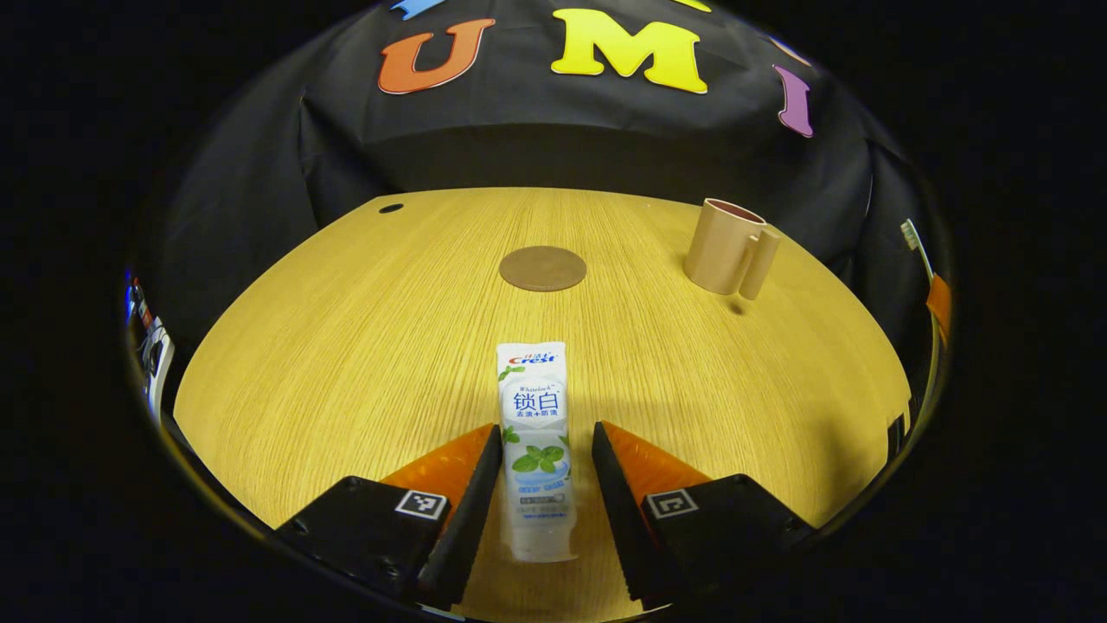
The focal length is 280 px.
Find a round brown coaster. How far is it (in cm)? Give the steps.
Pixel: (542, 267)
Edge pixels: (498, 269), (586, 269)
Size in pixels = 586 − 498 = 88 px
Physical size ≈ 9.6 cm
Depth = focal length × physical size ÷ size in pixels = 280 × 9.6 ÷ 88 = 30.5 cm
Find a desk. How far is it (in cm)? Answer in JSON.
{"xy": [346, 346], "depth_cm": 19.2}
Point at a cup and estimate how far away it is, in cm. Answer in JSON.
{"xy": [721, 247], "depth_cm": 24.3}
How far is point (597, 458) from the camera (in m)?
0.127
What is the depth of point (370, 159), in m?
0.460
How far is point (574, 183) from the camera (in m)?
0.559
